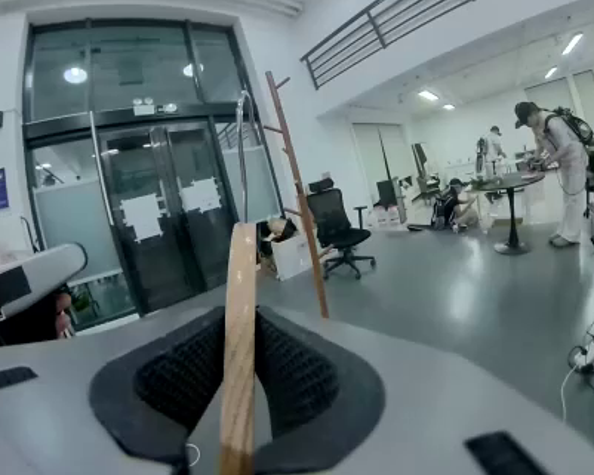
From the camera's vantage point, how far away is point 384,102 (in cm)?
480.4

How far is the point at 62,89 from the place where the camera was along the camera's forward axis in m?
1.565

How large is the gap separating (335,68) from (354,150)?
2.023 m

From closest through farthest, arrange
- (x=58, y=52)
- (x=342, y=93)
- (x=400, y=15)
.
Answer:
(x=58, y=52) < (x=400, y=15) < (x=342, y=93)

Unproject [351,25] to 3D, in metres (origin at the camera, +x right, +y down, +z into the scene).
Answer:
(1.304, -3.876, 3.177)

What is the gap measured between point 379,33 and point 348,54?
2.436ft

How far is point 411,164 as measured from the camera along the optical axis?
303.89 inches

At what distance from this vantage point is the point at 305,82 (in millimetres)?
4208

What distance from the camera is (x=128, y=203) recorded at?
7.907ft

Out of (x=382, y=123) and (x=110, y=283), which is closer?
(x=110, y=283)

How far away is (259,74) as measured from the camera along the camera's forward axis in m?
3.418

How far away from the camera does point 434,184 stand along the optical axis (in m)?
6.884

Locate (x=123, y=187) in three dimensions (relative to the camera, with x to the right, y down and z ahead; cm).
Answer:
(-229.4, -61.1, 234.7)

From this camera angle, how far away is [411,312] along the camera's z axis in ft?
6.151

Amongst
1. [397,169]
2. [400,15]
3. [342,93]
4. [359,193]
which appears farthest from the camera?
[397,169]

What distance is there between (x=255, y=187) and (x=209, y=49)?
2.924 meters

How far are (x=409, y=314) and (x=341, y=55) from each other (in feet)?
14.678

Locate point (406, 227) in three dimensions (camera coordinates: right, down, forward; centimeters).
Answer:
(220.0, -15.6, 448.6)

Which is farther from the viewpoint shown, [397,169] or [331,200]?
[397,169]

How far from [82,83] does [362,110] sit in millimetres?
6323

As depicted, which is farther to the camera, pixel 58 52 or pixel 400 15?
pixel 400 15

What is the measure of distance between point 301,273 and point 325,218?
89.6cm

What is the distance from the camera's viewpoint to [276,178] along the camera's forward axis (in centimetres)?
404.6
